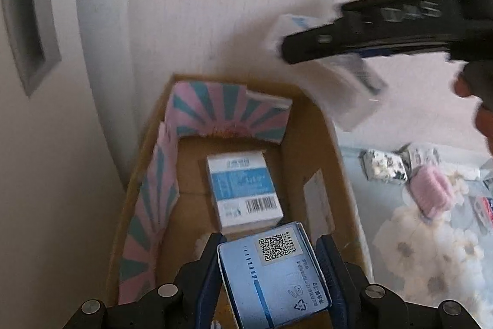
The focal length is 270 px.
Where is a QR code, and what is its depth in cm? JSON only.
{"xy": [277, 246], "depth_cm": 10.1}
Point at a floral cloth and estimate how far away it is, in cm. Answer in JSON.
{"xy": [445, 256], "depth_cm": 32.4}
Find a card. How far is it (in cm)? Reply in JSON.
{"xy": [488, 212], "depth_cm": 38.6}
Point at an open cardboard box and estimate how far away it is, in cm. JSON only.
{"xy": [341, 186], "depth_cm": 22.7}
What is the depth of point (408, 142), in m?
0.39
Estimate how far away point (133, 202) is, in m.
0.18
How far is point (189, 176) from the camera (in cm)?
30.9
